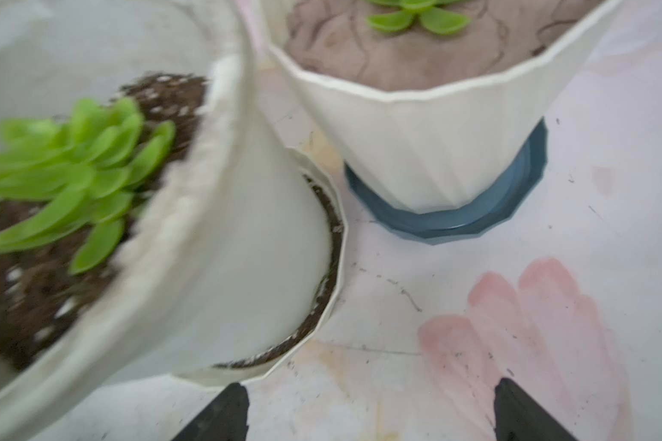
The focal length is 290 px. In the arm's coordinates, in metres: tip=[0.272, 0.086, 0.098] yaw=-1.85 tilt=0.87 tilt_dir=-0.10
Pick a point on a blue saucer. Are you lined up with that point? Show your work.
Blue saucer: pixel (437, 227)
Going straight down, the gripper lands at: (398, 379)
Gap right in the picture ≈ 0.031 m
Gap up in the picture ≈ 0.086 m
Picture right, in the arm's axes = (cos(yaw), sin(yaw)) = (cos(-1.85), sin(-1.85)) = (-0.276, -0.961)
Picture up, in the arm's axes = (-sin(yaw), cos(yaw)) = (0.961, -0.276)
Move = gap right × picture right + gap up × picture up = 0.031 × (-0.276, -0.961) + 0.086 × (0.961, -0.276) = (0.074, -0.054) m
Goal = tip + move = (0.272, 0.086) + (0.074, -0.054) = (0.346, 0.032) m
Length of the move = √(0.074² + (-0.054)²) = 0.092 m
Lined up (within 0.02 m)? 0.092 ≥ 0.02, so no
